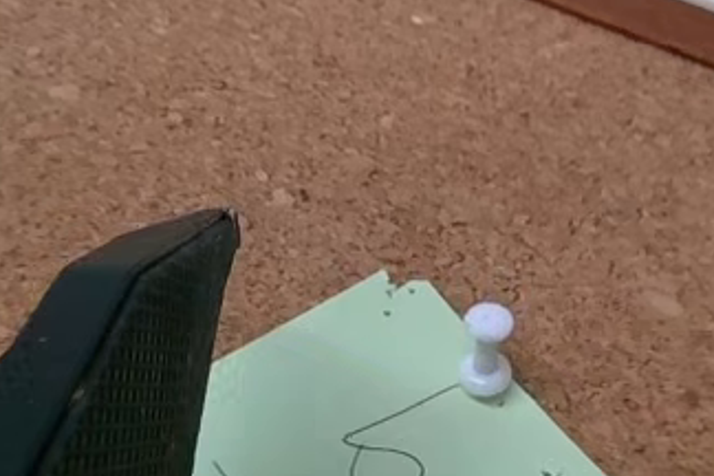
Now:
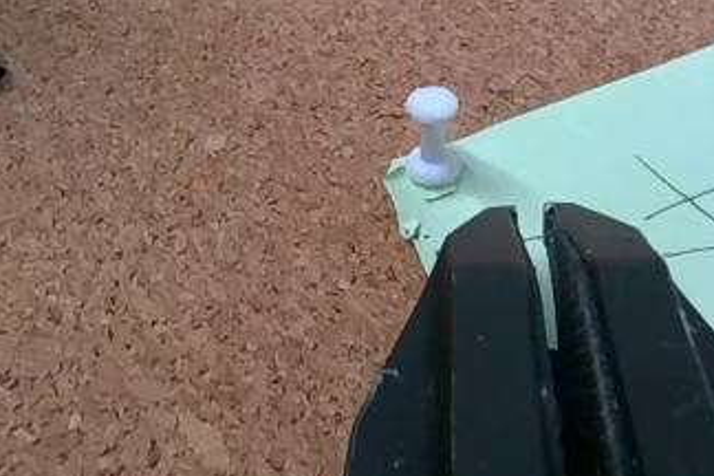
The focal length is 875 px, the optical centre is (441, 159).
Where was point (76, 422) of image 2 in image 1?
out of view
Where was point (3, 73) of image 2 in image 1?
out of view
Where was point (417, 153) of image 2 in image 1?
out of view
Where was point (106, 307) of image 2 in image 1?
out of view
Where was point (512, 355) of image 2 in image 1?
on the gripper
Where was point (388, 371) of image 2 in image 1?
on the gripper
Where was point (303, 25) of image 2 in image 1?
out of view
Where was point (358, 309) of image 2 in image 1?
out of view
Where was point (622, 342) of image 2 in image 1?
on the gripper
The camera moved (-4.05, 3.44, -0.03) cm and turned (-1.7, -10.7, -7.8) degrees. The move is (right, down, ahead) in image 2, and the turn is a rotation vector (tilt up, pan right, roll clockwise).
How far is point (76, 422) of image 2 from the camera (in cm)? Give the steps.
Same point in image 1: out of view, so can't triangulate
Depth by eye ≈ 9.7 cm
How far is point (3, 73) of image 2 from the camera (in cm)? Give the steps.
Same point in image 1: out of view, so can't triangulate
Depth by eye ≈ 13.8 cm
